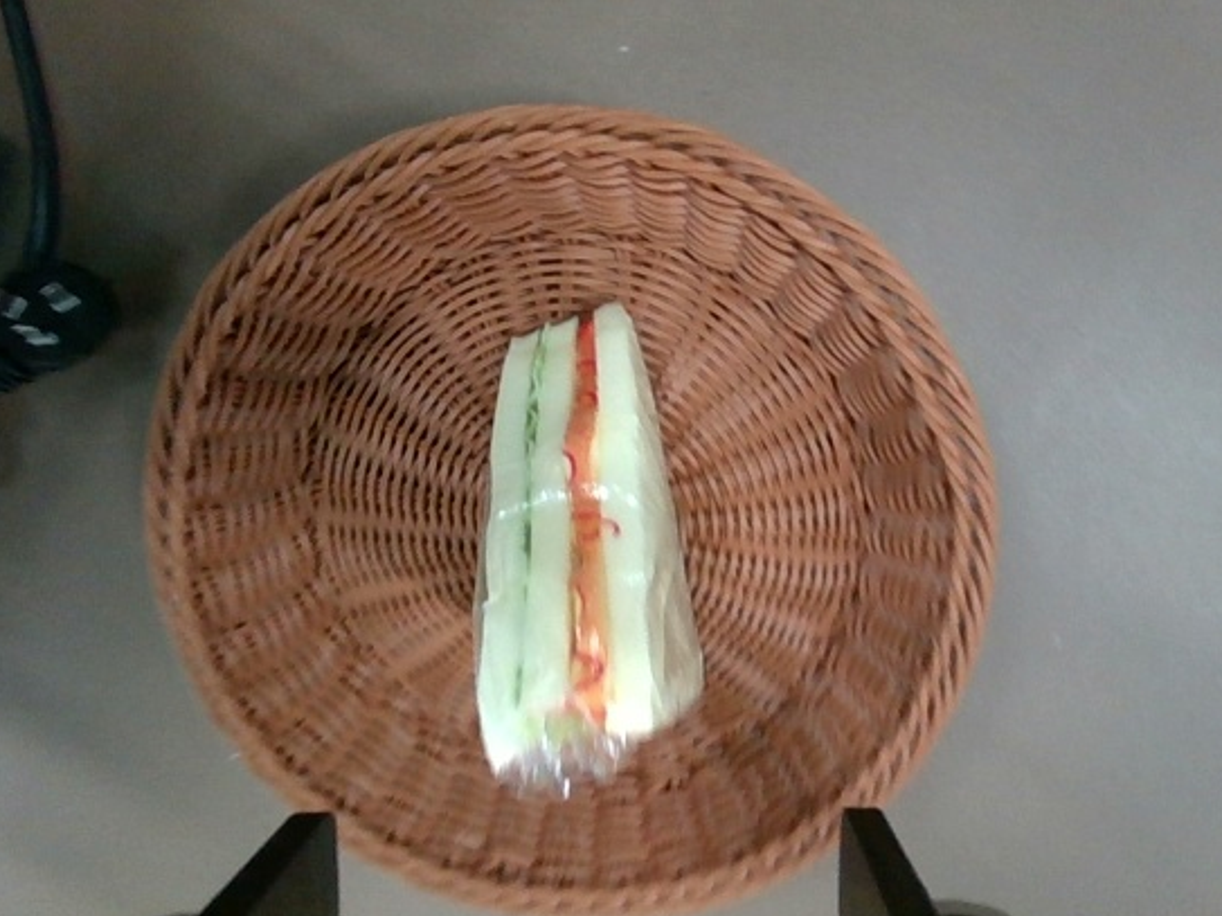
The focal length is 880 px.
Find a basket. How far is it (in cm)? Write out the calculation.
Pixel: (842, 376)
Edge pixels: (147, 512), (995, 512)
Apparent span = 995 - 147 = 848 px
True span: about 29.3 cm
Depth = focal length * true span / apparent span = 880 * 29.3 / 848 = 30.4 cm
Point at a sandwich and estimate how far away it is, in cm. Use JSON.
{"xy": [574, 566], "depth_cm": 25.5}
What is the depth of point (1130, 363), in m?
0.338
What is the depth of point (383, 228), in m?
0.296
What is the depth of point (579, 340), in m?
0.306
